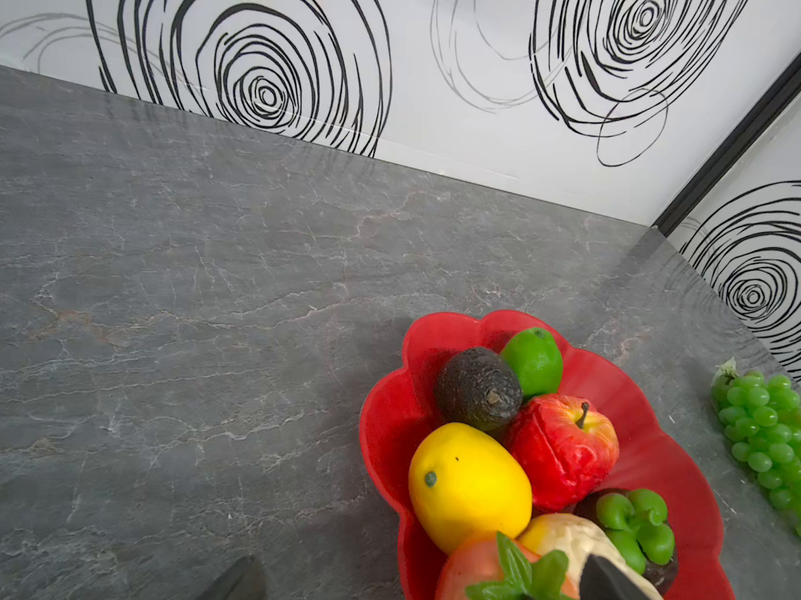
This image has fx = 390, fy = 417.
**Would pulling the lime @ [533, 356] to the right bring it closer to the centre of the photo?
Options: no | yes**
no

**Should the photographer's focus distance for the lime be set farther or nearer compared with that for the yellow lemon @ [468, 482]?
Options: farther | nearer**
farther

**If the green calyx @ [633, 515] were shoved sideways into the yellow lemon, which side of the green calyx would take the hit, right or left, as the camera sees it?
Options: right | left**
left

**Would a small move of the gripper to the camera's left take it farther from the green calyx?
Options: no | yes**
yes

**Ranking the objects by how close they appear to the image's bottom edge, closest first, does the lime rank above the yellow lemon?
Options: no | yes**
no

